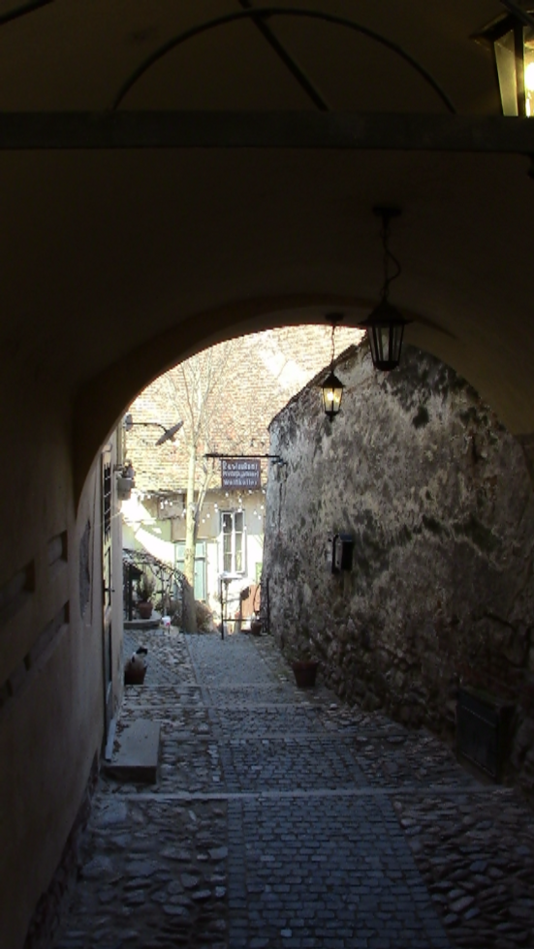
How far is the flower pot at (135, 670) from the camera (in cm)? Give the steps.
Edges: (135, 655), (135, 685)
Physical size ≈ 30.7 cm
Apparent size = 685 - 655 = 30 px
Focal length ≈ 890 px
Depth = focal length · physical size / apparent size = 890 · 30.7 / 30 = 910.8 cm
